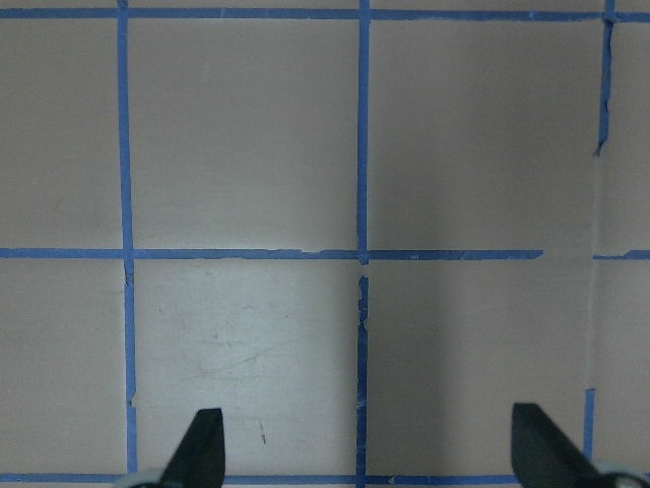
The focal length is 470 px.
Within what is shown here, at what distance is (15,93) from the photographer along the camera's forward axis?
1.548 ft

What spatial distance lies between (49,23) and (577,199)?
562 millimetres

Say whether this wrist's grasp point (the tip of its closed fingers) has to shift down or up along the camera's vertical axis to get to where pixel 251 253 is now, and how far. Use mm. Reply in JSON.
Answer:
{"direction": "up", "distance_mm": 50}

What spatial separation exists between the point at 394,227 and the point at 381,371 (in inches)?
5.98

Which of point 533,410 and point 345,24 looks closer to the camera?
point 533,410

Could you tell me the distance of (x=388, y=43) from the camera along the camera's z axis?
1.549 feet

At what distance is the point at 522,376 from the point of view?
1.626ft

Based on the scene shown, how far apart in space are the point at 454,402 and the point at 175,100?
42.4 cm

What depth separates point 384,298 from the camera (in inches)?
19.26

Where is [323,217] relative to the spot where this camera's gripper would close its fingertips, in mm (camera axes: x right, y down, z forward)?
(-17, -87, 323)

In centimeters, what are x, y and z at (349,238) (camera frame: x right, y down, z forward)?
(2.3, -0.8, 48.5)

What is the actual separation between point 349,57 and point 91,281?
34.8 cm

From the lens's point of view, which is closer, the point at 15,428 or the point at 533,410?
the point at 533,410

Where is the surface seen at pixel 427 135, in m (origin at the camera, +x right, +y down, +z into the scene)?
(0.101, -0.112, 0.479)

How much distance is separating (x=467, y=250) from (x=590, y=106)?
7.54 inches

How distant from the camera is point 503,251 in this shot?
1.598ft

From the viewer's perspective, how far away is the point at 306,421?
49.7cm

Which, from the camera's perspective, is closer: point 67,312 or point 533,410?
point 533,410

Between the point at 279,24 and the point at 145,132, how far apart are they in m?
0.173

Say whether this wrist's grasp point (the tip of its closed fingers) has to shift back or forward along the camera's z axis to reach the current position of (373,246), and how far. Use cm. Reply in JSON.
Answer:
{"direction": "forward", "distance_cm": 32.5}

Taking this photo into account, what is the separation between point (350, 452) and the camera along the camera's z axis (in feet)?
1.639

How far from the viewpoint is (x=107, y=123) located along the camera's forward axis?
1.557 ft

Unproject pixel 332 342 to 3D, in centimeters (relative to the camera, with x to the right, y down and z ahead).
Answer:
(0.5, 10.0, 49.2)

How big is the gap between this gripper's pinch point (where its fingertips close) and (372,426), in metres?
0.365

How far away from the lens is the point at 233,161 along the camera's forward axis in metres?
0.478
